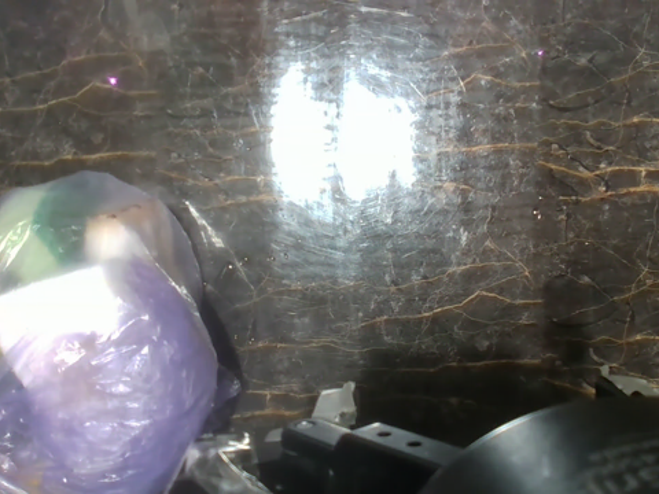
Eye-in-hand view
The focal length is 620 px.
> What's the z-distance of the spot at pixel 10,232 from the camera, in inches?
13.2 inches
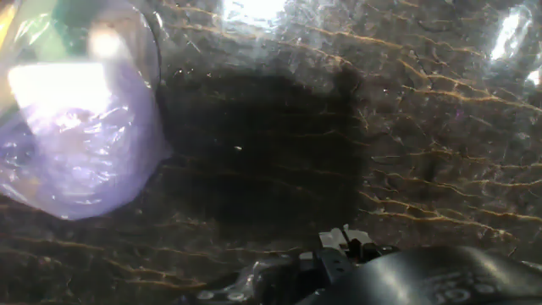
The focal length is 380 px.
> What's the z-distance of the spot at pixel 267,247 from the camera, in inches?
17.7 inches
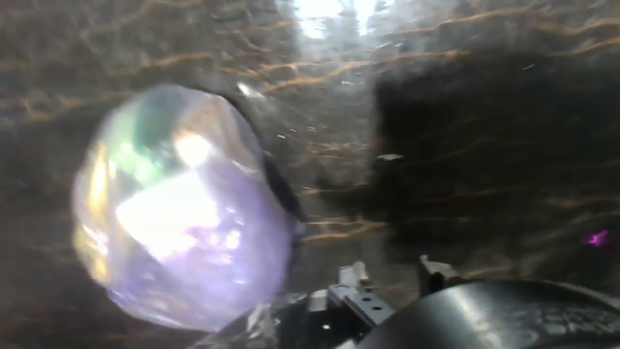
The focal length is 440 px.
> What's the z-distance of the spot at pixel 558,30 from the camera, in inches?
13.3 inches
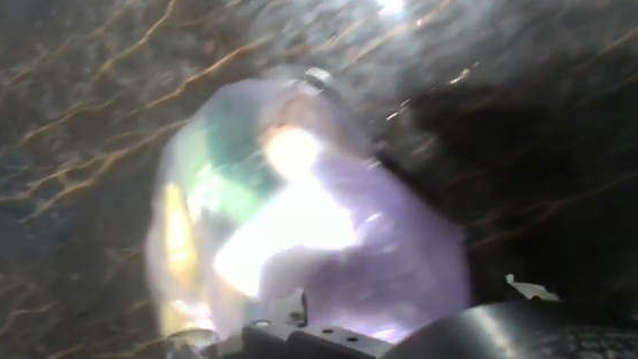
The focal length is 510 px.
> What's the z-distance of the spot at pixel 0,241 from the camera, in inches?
15.6 inches
